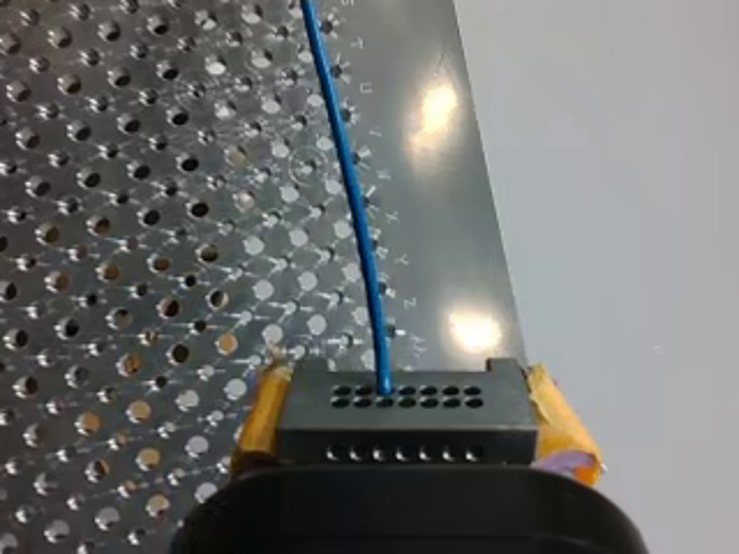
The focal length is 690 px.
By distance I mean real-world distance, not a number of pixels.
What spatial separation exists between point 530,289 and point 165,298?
0.552 feet

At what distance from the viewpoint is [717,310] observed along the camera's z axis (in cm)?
35.3

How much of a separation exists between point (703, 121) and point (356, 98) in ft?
0.591

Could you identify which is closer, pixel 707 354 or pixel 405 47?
pixel 405 47

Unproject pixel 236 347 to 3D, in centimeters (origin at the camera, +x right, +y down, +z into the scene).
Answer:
(-5.7, 3.0, 30.1)

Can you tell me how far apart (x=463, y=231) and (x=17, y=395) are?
0.201 meters

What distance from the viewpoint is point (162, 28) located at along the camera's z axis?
0.305 meters

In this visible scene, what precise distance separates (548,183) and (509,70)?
0.057 meters

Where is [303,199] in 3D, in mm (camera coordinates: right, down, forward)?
(-29, -34, 309)

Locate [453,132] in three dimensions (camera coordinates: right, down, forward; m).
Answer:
(0.039, -0.067, 0.323)

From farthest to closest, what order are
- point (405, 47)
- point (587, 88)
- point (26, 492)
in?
point (587, 88) → point (405, 47) → point (26, 492)

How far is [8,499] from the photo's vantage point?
0.928ft

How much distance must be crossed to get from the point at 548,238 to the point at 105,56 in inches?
8.45

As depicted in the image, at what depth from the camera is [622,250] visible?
1.129 ft

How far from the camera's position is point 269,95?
310 mm

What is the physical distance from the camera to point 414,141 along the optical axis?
12.58 inches

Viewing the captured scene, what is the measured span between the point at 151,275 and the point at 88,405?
0.059 meters

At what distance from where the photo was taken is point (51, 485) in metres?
0.287

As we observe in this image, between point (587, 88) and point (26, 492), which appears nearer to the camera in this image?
point (26, 492)

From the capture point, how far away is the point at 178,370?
29.6 cm

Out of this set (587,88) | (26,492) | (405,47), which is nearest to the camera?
(26,492)

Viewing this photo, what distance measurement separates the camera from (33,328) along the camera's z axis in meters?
0.289
